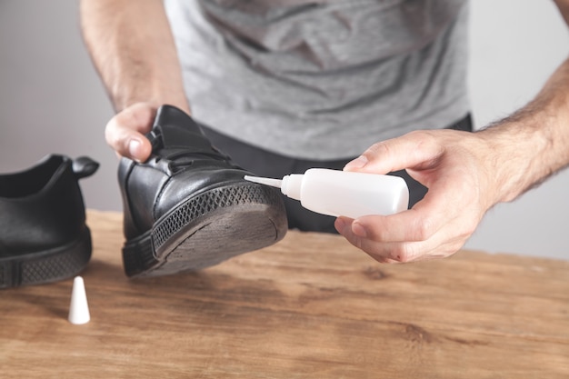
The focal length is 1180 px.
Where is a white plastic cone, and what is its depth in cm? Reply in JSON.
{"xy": [78, 303], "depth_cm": 119.0}
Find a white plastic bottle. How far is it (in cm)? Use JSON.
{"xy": [344, 192], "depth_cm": 102.8}
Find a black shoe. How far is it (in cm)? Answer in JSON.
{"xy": [191, 204], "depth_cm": 112.4}
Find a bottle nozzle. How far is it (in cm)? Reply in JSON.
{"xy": [264, 181], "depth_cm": 112.3}
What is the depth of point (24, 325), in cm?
118.2
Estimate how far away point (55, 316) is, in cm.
120.8
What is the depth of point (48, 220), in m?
1.27
